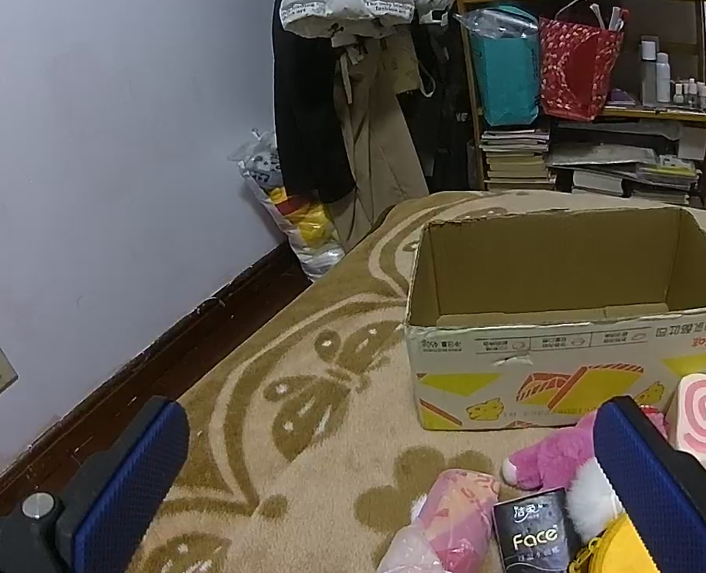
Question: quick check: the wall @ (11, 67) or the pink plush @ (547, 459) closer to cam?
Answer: The pink plush

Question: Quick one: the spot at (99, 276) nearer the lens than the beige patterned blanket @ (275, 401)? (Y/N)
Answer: N

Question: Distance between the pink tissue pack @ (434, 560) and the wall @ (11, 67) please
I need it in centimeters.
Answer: 115.2 centimeters

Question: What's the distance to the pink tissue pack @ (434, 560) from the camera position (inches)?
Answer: 9.9 inches

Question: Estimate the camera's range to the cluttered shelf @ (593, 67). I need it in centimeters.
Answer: 97.0 centimeters

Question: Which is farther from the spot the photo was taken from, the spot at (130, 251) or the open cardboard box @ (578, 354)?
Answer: The spot at (130, 251)

